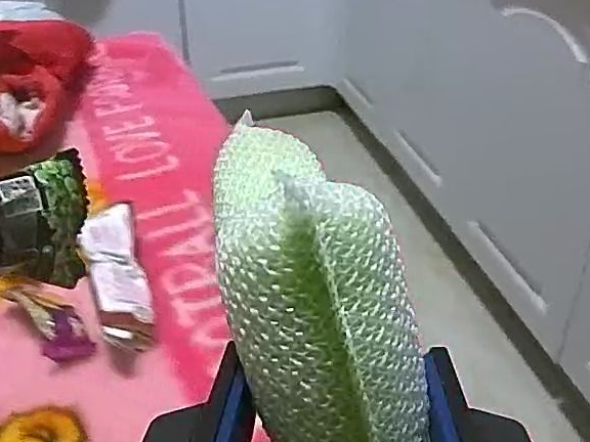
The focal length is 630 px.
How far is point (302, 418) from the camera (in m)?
0.09
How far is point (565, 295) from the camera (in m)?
0.88
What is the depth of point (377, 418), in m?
0.09
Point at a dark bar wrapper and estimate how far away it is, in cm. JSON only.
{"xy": [37, 210], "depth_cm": 19.1}
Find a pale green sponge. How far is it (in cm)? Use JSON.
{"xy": [310, 270], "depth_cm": 8.5}
